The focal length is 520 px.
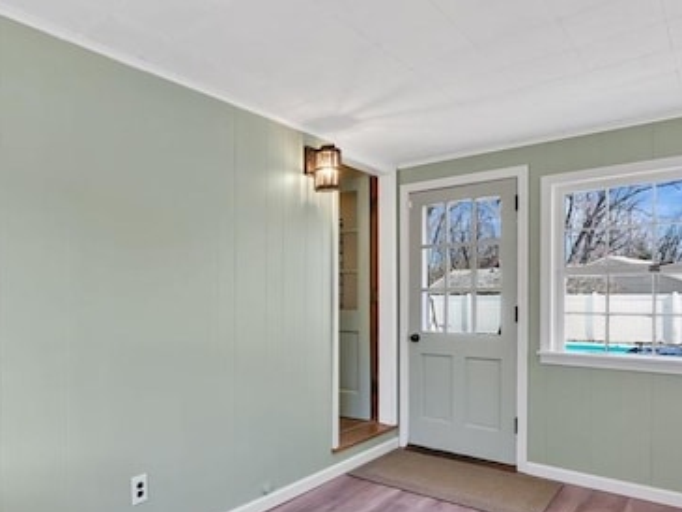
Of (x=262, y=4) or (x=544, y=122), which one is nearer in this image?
(x=262, y=4)

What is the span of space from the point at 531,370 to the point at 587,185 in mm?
1279

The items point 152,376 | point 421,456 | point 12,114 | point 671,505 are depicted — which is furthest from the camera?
point 421,456

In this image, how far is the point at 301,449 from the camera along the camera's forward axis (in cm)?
319

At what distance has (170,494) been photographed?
90.5 inches

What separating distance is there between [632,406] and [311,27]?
2950 millimetres

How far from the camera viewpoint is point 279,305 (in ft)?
10.1

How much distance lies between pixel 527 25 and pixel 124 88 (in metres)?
1.70

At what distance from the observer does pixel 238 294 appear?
2.78 meters

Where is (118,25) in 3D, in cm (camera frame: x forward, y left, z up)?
(204, 90, 91)

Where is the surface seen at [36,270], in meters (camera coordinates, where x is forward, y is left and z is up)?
(1.86, 1.19, -0.05)

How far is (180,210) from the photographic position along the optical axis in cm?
247

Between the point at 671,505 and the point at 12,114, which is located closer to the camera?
the point at 12,114

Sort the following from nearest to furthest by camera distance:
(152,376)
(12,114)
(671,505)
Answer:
(12,114) → (152,376) → (671,505)

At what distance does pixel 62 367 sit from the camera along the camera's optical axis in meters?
1.91

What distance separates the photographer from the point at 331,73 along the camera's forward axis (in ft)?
8.54

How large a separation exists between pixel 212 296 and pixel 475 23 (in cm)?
167

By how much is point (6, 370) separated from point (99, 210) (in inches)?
29.8

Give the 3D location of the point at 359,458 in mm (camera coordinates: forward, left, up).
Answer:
(3747, -123, -1508)

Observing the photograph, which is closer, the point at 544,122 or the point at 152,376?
the point at 152,376

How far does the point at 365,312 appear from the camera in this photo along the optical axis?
170 inches

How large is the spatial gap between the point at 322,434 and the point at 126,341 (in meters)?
1.70

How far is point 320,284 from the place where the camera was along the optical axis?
3468 mm
